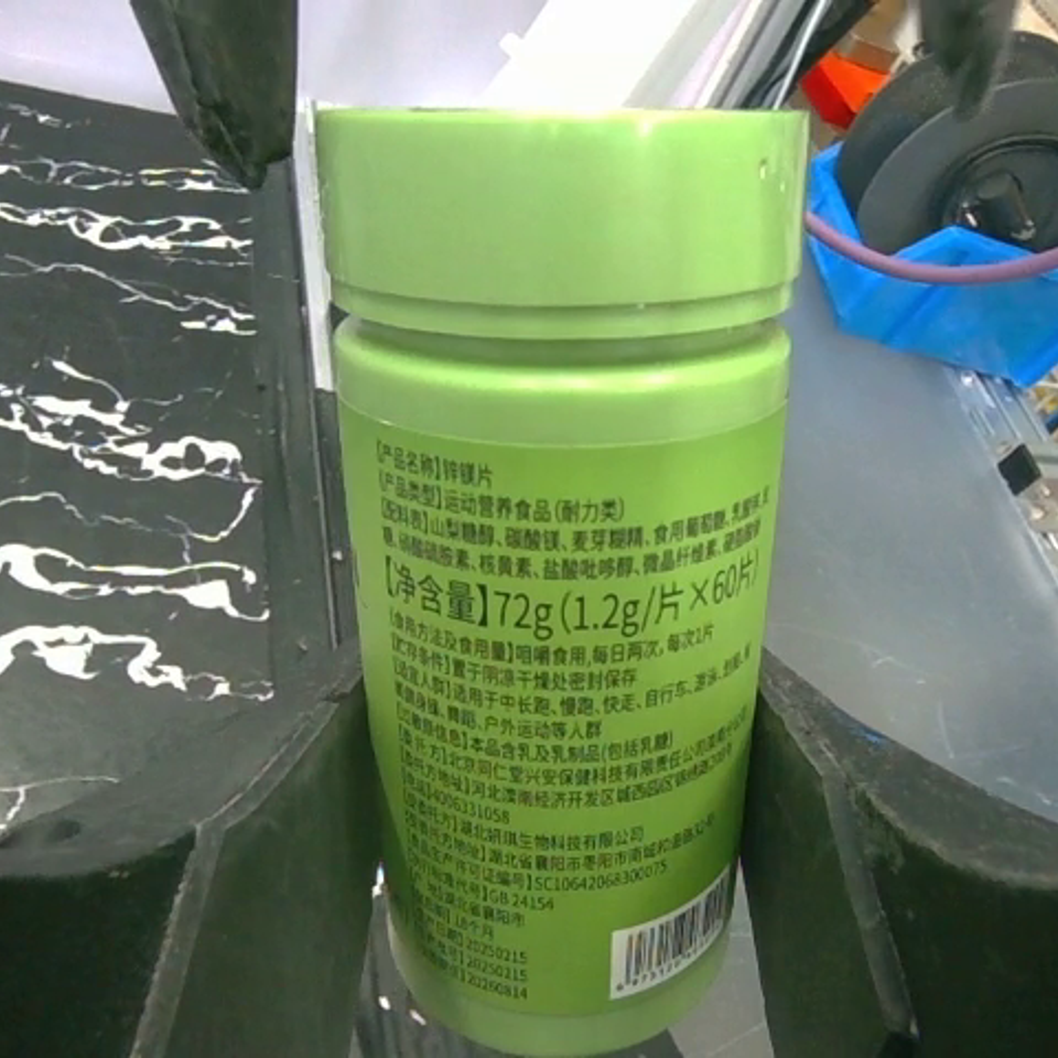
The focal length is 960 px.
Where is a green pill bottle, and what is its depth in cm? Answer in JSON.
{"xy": [560, 247], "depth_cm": 7.8}
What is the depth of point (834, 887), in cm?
8.3
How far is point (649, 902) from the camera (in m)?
0.110
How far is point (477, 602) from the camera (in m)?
0.092
